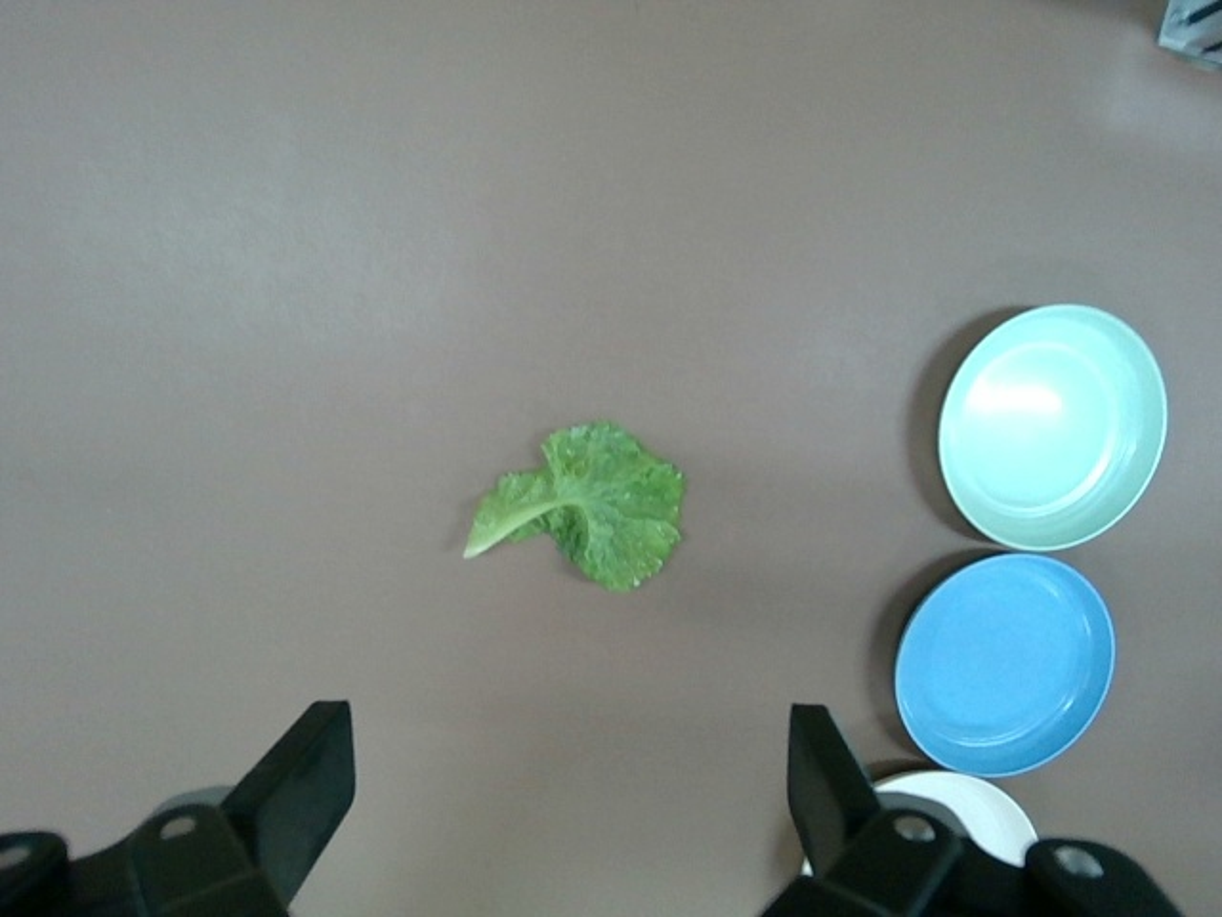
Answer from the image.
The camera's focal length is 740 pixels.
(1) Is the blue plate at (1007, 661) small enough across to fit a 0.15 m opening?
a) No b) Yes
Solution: a) No
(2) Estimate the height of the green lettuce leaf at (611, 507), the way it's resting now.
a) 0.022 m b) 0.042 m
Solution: a) 0.022 m
